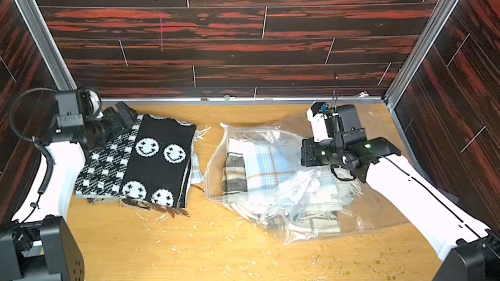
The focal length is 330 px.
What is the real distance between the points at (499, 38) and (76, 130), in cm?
96.5
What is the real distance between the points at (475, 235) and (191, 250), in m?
0.63
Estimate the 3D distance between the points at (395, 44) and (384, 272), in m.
0.70
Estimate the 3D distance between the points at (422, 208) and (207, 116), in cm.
80.4
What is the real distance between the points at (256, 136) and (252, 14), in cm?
35.9
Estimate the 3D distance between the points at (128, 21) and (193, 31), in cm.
19.5
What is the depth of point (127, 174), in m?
0.91
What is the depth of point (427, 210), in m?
0.49
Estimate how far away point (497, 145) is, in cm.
78.5
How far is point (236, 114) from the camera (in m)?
1.19
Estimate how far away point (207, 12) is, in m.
0.96
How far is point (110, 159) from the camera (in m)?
0.92
